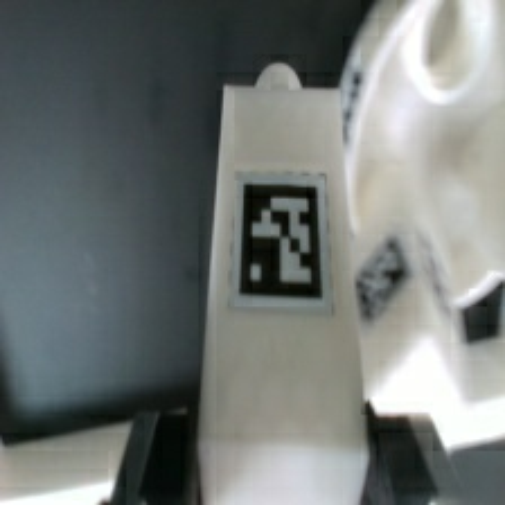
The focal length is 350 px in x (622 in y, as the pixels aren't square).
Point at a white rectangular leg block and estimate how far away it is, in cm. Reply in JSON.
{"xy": [282, 420], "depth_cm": 7.4}
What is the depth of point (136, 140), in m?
0.20
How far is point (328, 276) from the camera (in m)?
0.08
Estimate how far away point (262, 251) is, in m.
0.09
